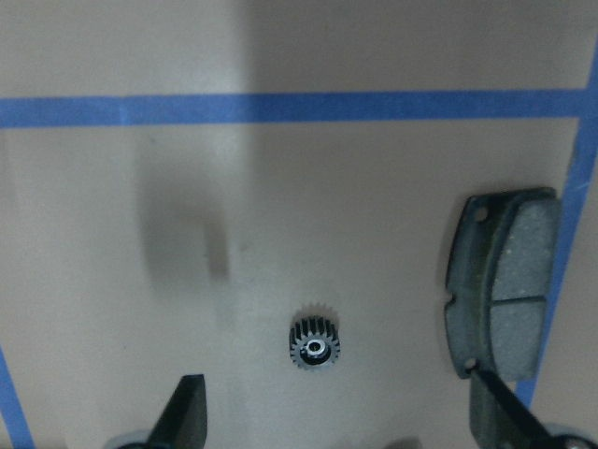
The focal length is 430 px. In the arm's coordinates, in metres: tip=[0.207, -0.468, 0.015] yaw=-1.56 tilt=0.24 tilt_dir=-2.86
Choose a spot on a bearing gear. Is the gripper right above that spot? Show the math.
Bearing gear: at (314, 345)
Where the gripper would land: (327, 343)
Error right in the picture: about -0.005 m
Error up in the picture: about -0.004 m
Picture right, in the arm's axes = (cos(yaw), sin(yaw)) = (cos(-1.56), sin(-1.56)) = (0.011, -1.000)
Picture up, in the arm's axes = (-sin(yaw), cos(yaw)) = (1.000, 0.011)
Move = error right * picture right + error up * picture up = -0.005 * (0.011, -1.000) + (-0.004) * (1.000, 0.011) = (-0.004, 0.005) m
Goal = tip + move = (0.207, -0.468) + (-0.004, 0.005) = (0.203, -0.463) m
Distance to move = sqrt((-0.004)^2 + 0.005^2) = 0.006 m
Lined up (within 0.02 m)? 0.006 < 0.02, so yes
